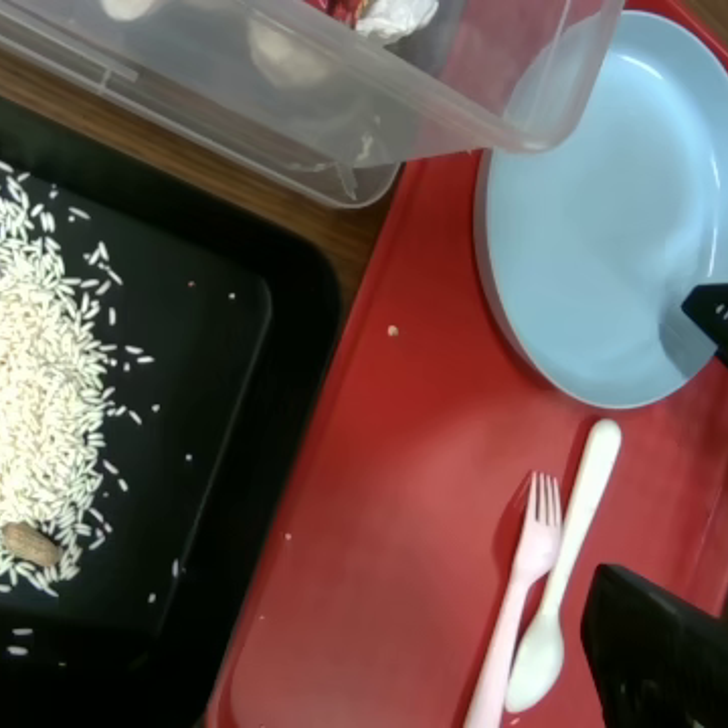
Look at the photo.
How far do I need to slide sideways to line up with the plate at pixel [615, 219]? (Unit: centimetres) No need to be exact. right: 17
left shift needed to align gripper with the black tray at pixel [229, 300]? yes
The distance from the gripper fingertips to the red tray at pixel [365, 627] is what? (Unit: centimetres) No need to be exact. 22
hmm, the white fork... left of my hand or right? right
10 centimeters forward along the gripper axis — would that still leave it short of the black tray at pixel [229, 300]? yes
